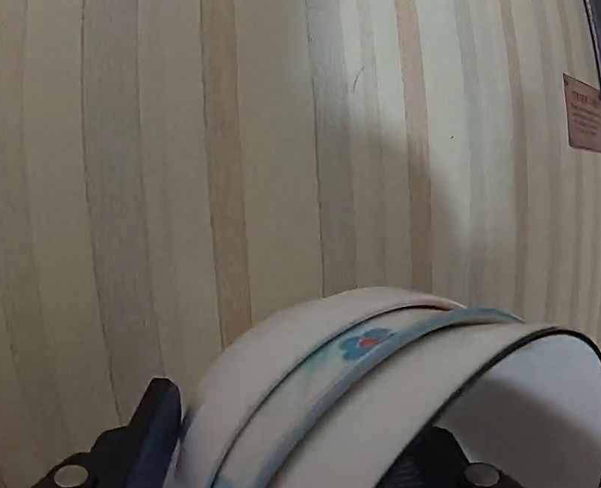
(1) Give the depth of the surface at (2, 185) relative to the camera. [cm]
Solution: Around 10.6 centimetres.
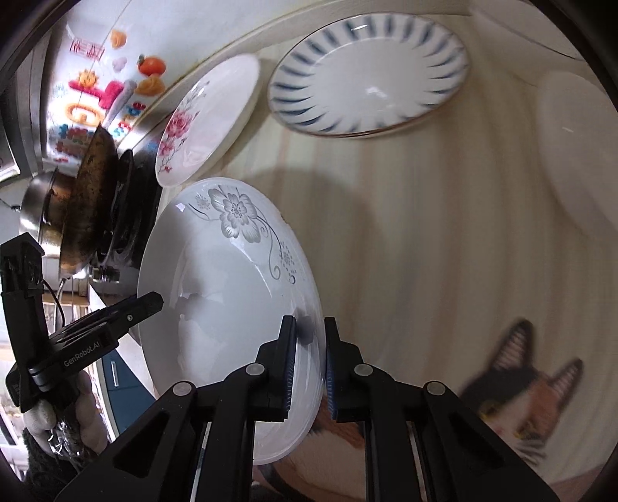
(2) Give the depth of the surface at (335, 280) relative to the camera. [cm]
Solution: Around 15.4 centimetres.
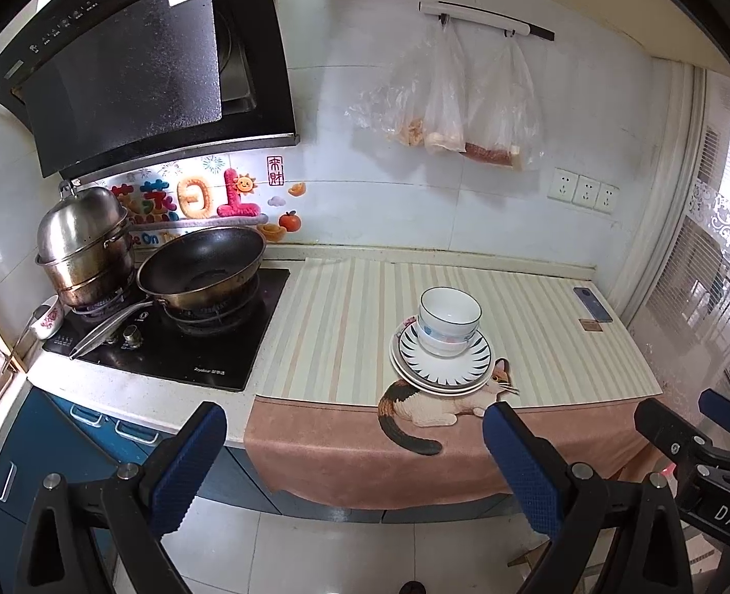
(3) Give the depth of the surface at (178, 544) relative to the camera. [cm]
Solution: Around 75.6 centimetres.
